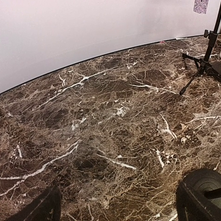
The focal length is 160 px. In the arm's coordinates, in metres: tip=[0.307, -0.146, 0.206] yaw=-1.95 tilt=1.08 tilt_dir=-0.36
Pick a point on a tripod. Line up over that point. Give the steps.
Tripod: pixel (202, 69)
Spot straight below the gripper: (122, 208)
Offset right in the picture ≈ 0.244 m
Offset up in the picture ≈ 0.327 m
Picture right, in the arm's axes = (cos(yaw), sin(yaw)) = (cos(-1.95), sin(-1.95)) = (-0.370, -0.929)
Picture up, in the arm's axes = (-sin(yaw), cos(yaw)) = (0.929, -0.370)
Move = offset right · picture right + offset up · picture up = 0.244 · (-0.370, -0.929) + 0.327 · (0.929, -0.370) = (0.214, -0.348) m
Target = tip + move = (0.307, -0.146) + (0.214, -0.348) = (0.521, -0.494) m
Distance to move = √(0.214² + (-0.348)²) = 0.409 m
Already lined up (within 0.02 m)? 0.409 ≥ 0.02, so no
